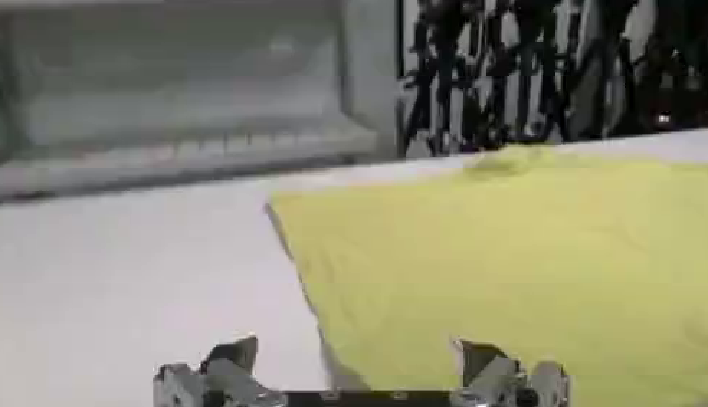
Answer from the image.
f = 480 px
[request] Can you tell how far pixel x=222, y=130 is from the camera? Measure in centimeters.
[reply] 126.8
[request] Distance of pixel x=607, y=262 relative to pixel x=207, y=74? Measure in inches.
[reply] 48.4
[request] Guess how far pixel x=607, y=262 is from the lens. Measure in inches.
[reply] 15.2
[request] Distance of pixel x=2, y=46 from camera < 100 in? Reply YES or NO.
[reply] YES.
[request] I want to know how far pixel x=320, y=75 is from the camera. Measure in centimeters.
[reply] 144.8
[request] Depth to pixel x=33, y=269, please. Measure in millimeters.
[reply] 412
